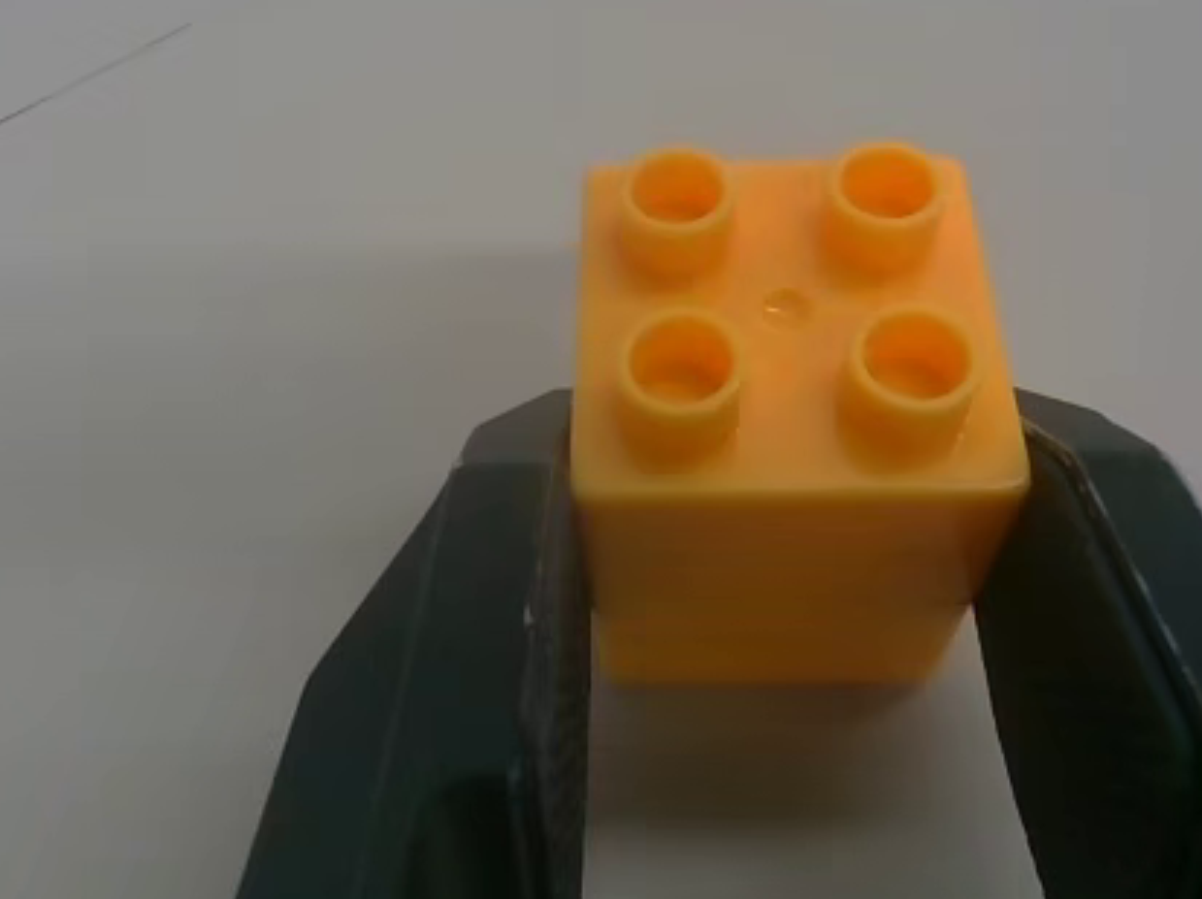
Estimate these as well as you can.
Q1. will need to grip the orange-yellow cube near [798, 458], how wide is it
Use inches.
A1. 1.2 in

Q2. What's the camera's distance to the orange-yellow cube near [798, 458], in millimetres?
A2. 77 mm

